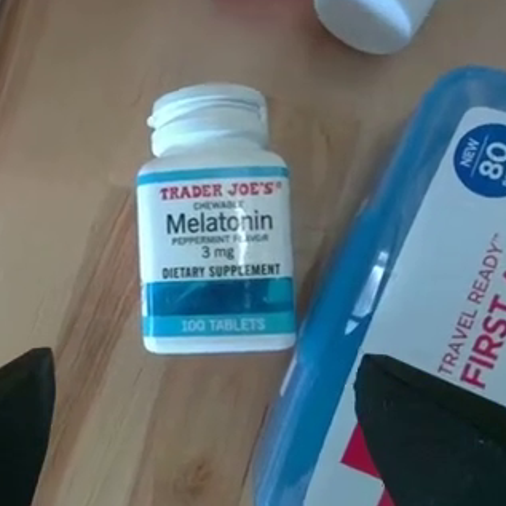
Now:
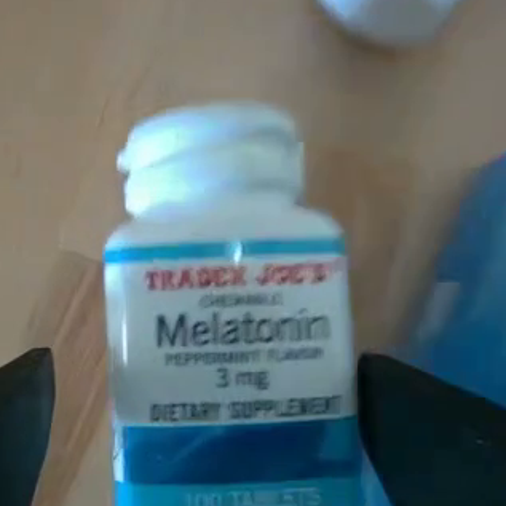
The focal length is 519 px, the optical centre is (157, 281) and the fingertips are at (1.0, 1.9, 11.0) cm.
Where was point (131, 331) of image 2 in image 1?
[152, 224]
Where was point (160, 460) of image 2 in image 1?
[167, 301]
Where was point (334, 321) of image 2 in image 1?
[276, 218]
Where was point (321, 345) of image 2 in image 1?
[268, 232]
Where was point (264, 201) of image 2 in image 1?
[239, 145]
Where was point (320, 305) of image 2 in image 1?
[267, 208]
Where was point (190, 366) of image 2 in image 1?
[187, 245]
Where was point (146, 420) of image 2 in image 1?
[160, 277]
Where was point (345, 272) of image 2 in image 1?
[287, 188]
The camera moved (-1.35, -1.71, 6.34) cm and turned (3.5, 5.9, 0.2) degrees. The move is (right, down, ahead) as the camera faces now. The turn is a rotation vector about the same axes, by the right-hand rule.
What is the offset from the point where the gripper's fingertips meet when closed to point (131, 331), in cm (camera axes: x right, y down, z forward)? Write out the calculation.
Same point in image 1: (152, 224)
Lens distortion: small
With the camera's turn undone = (152, 224) rotated by (-3.5, -5.9, -0.2) degrees = (98, 256)
Shift in y = 256 − 331 = -75 px
Pixels from centre = 256 − 281 = -25 px
Depth = (focal length × move down − pixels from centre × move ahead) ÷ shift = (519 × (-1.71) − (-25) × 6.34) ÷ (-75) = (-887.49 − (-158.5)) ÷ (-75) = -728.99 ÷ (-75) = 9.7 cm
Right of the camera = (x − centre x) × depth ÷ focal length = (131 − 157) × 9.7 ÷ 519 = -0.5 cm
Down from the camera = (y − centre y) × depth ÷ focal length = (331 − 281) × 9.7 ÷ 519 = 0.9 cm
From the fingertips = (right, down, depth) − fingertips = (-0.5, 0.9, 9.7) − (1.0, 1.9, 11.0) = (-1.5, -1.0, -1.3) cm
Would closing now pinch that exact spot? maybe
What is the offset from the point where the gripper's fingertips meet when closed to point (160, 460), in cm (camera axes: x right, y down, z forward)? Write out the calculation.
Same point in image 1: (167, 301)
Lens distortion: small
With the camera's turn undone = (167, 301) rotated by (-3.5, -5.9, -0.2) degrees = (113, 333)
Shift in y = 333 − 460 = -127 px
Pixels from centre = 333 − 281 = 52 px
Depth = (focal length × move down − pixels from centre × move ahead) ÷ shift = (519 × (-1.71) − 52 × 6.34) ÷ (-127) = (-887.49 − 329.68) ÷ (-127) = -1217.17 ÷ (-127) = 9.6 cm
Right of the camera = (x − centre x) × depth ÷ focal length = (160 − 157) × 9.6 ÷ 519 = 0.1 cm
Down from the camera = (y − centre y) × depth ÷ focal length = (460 − 281) × 9.6 ÷ 519 = 3.3 cm
From the fingertips = (right, down, depth) − fingertips = (0.1, 3.3, 9.6) − (1.0, 1.9, 11.0) = (-0.9, 1.4, -1.4) cm
Would closing now pinch that exact spot? yes
